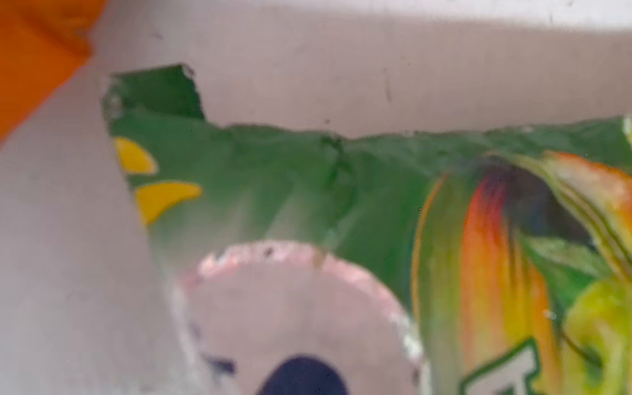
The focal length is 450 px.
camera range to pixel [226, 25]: 10 centimeters
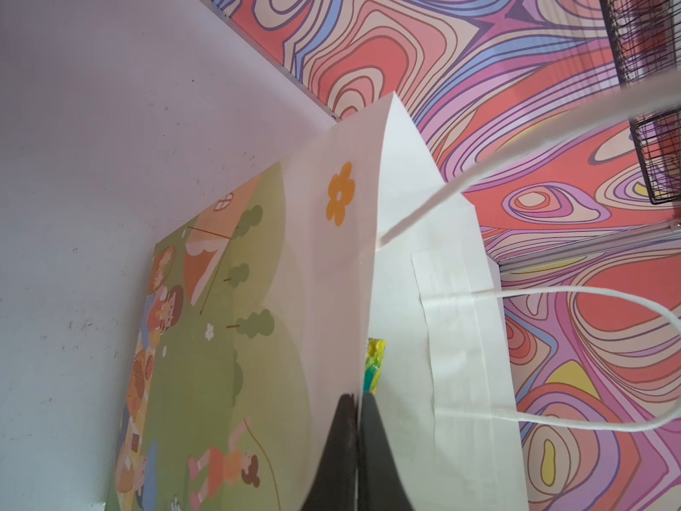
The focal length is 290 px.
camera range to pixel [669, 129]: 47 centimeters
